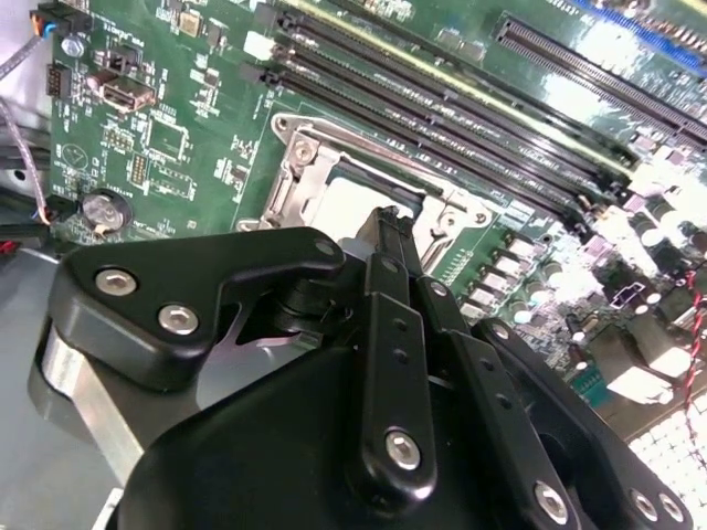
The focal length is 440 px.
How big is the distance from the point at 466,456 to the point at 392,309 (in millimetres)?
33

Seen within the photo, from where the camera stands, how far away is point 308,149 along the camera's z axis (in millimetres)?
179

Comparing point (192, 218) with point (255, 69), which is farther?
point (192, 218)

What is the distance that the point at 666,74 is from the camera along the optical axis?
153mm

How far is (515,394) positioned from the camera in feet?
0.288

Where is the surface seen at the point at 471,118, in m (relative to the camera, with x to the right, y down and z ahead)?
(0.046, -0.055, 0.167)

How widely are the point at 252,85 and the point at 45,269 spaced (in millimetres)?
150

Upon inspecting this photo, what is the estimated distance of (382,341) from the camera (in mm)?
84

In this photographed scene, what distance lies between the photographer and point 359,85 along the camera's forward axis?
0.165 metres

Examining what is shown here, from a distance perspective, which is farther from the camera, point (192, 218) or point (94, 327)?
point (192, 218)

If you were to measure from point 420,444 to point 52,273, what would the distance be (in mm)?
232

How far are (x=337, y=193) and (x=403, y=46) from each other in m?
0.062

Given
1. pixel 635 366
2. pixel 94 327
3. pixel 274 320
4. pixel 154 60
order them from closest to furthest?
pixel 94 327, pixel 274 320, pixel 154 60, pixel 635 366

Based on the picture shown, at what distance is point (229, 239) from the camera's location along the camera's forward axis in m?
0.099

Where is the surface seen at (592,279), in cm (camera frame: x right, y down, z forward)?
(11.3, 0.8, 20.5)

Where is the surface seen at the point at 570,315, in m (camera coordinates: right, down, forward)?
(0.109, 0.026, 0.217)

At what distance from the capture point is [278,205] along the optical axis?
0.641 ft

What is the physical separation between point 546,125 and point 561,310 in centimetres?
9.7

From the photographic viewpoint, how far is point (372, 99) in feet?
0.550

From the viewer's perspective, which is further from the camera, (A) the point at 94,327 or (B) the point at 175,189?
(B) the point at 175,189

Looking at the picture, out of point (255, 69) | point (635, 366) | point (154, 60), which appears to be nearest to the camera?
point (255, 69)

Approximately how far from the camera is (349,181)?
7.18 inches
